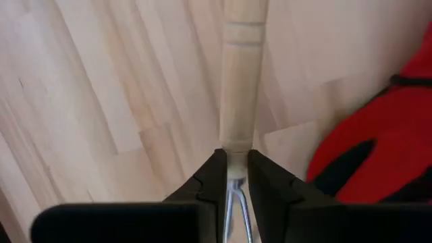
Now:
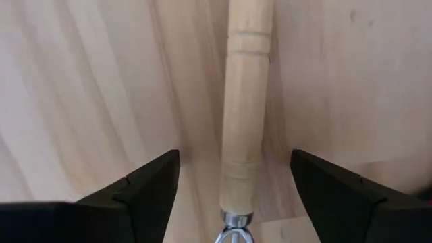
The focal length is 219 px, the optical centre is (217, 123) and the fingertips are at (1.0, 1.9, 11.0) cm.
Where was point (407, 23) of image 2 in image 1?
out of view
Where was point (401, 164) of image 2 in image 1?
[354, 79]
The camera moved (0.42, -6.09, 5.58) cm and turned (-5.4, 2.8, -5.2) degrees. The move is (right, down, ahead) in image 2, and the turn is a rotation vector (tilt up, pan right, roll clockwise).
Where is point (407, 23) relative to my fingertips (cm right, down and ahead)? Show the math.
Match in image 1: out of view, so can't triangulate
Estimated depth: about 9.2 cm
Right of the camera: about 8.1 cm
Down from the camera: about -4.3 cm
Offset = (right, down, depth) - fingertips = (8.1, -4.3, 9.2) - (1.0, 1.9, 11.0) = (7.1, -6.2, -1.8) cm
Between the fingers? no
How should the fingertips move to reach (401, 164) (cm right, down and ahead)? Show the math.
Match in image 1: (354, 79)
Lens distortion: small
With the camera's turn undone = (354, 79) rotated by (5.4, -2.8, 5.2) degrees = (346, 71)
Parallax in y = 71 - 164 = -93 px
Pixels from centre = 71 - 123 = -52 px
Depth = (focal length * move down - pixels from centre * move ahead) / parallax = (219 * (-6.09) - (-52) * 5.58) / (-93) = (-1333.71 - (-290.16)) / (-93) = -1043.55 / (-93) = 11.2 cm
Right of the camera = (x - centre x) * depth / focal length = (401 - 217) * 11.2 / 219 = 9.4 cm
Down from the camera = (y - centre y) * depth / focal length = (164 - 123) * 11.2 / 219 = 2.1 cm
Offset = (right, down, depth) - fingertips = (9.4, 2.1, 11.2) - (1.0, 1.9, 11.0) = (8.4, 0.2, 0.2) cm
Between the fingers? no
